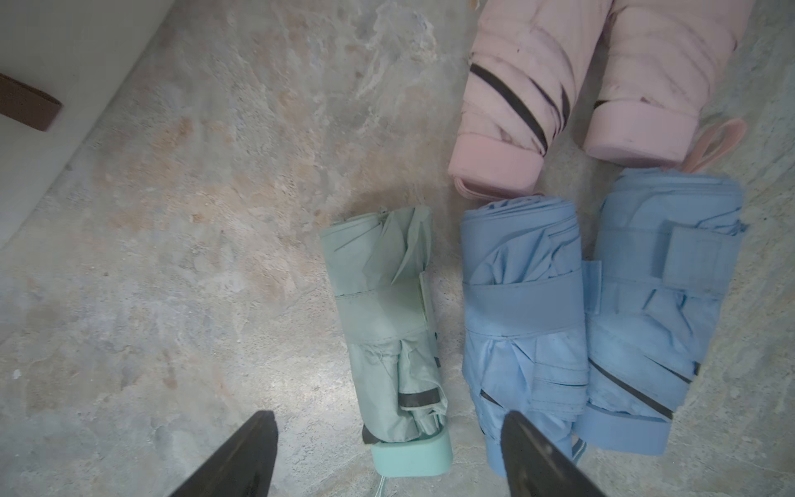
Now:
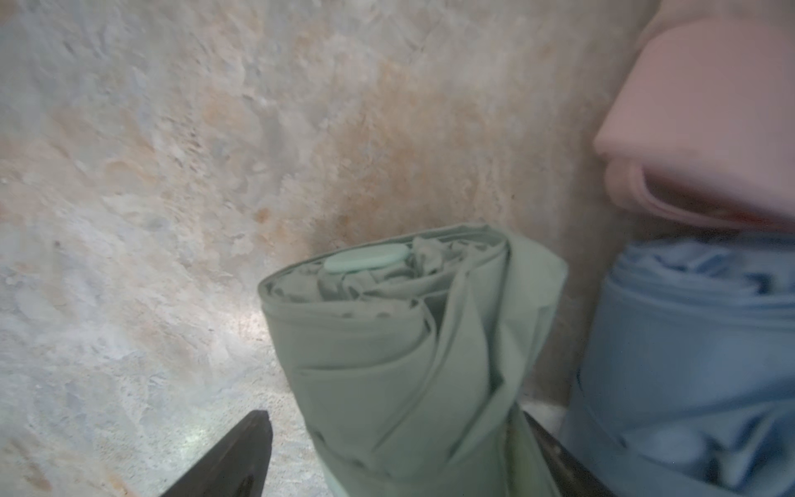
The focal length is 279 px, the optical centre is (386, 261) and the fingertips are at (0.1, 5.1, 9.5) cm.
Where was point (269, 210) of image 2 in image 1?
[320, 210]
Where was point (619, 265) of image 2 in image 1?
[462, 215]
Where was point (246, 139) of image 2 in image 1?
[313, 181]
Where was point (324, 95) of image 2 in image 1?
[345, 163]
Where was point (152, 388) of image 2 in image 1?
[252, 308]
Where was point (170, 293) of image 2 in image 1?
[270, 252]
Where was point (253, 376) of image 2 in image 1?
[306, 297]
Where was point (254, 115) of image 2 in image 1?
[317, 172]
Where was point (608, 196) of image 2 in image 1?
[459, 192]
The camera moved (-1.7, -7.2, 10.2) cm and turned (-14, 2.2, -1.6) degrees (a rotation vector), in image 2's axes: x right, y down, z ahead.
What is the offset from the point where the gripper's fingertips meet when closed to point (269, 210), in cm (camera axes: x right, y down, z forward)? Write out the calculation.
In image 1: (320, 210)
Lens distortion: small
With the camera's turn undone = (320, 210) rotated by (14, -2.2, 1.6) degrees = (305, 131)
Parallax in y = 131 - 210 = -79 px
Pixels from centre = 131 - 261 = -130 px
Depth = (focal length * move down - pixels from centre * move ahead) / parallax = (279 * (-7.2) - (-130) * 10.2) / (-79) = (-2008.8 - (-1326)) / (-79) = -682.8 / (-79) = 8.6 cm
Right of the camera = (x - centre x) * depth / focal length = (269 - 386) * 8.6 / 279 = -3.6 cm
Down from the camera = (y - centre y) * depth / focal length = (210 - 261) * 8.6 / 279 = -1.6 cm
From the fingertips = (right, down, depth) - fingertips = (-3.6, -1.6, 8.6) - (0.1, 5.1, 9.5) = (-3.7, -6.7, -0.9) cm
Between the fingers? no
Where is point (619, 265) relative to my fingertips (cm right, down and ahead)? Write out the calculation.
In image 1: (462, 215)
Lens distortion: small
With the camera's turn undone = (462, 215) rotated by (14, -2.2, 1.6) degrees = (458, 144)
Parallax in x = 458 - 619 = -161 px
Pixels from centre = 458 - 386 = 72 px
Depth = (focal length * move right - pixels from centre * move ahead) / parallax = (279 * (-1.7) - 72 * 10.2) / (-161) = (-474.3 - 734.4) / (-161) = -1208.7 / (-161) = 7.5 cm
Right of the camera = (x - centre x) * depth / focal length = (619 - 386) * 7.5 / 279 = 6.3 cm
Down from the camera = (y - centre y) * depth / focal length = (265 - 261) * 7.5 / 279 = 0.1 cm
From the fingertips = (right, down, depth) - fingertips = (6.3, 0.1, 7.5) - (0.1, 5.1, 9.5) = (6.2, -5.0, -2.0) cm
Between the fingers? no
